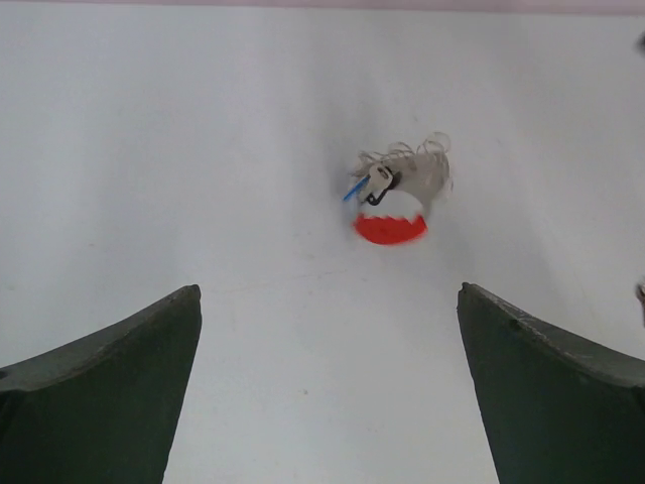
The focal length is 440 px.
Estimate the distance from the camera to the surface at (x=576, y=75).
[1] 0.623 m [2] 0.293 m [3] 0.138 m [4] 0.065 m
1
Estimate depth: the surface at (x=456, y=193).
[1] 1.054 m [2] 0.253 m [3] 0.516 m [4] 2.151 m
3
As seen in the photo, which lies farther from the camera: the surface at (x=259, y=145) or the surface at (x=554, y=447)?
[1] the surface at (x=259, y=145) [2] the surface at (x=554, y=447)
1
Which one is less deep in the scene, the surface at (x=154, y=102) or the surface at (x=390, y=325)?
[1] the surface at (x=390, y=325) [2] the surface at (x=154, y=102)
1
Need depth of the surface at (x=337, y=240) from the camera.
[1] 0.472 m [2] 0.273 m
1
